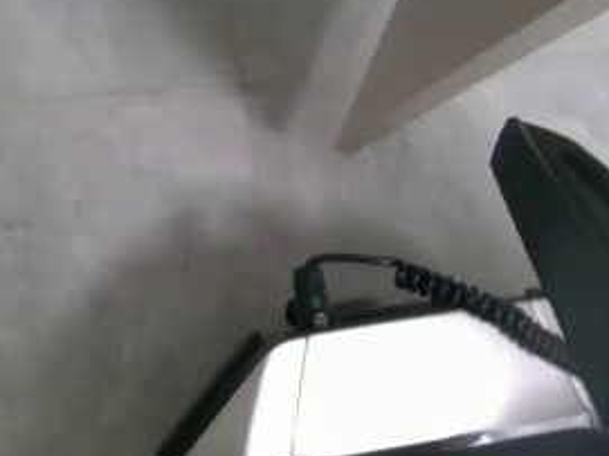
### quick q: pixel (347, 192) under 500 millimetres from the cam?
no

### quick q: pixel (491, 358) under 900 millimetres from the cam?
yes

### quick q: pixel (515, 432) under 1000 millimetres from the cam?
yes

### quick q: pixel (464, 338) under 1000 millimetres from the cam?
yes

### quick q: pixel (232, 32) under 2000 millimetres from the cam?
yes

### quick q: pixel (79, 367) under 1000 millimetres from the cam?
yes

